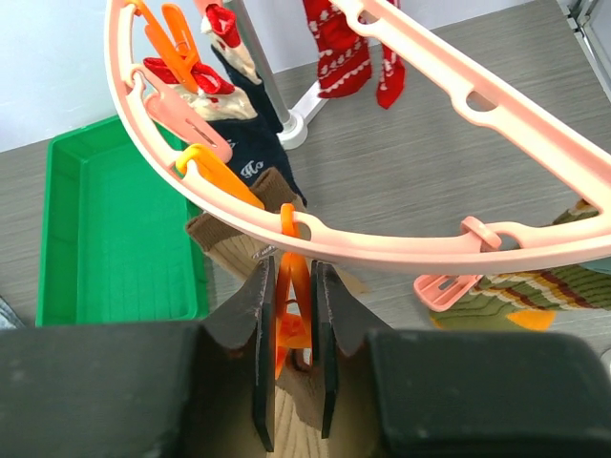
Prompt: Considering only the orange clip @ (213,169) and the tan sock @ (234,250), is the tan sock @ (234,250) in the background or the foreground?
Response: the background

Prompt: Would a camera move just long enough to touch the orange clip be too short to touch the tan sock @ (234,250)?
Response: yes

Prompt: Treating the image as a 2D array with row 0 at the bottom, is the orange clip in a lower-numbered row than the tan sock @ (234,250)?
Response: no

Prompt: Where should a highlight box go to cover the orange clip, right or left?
Response: left

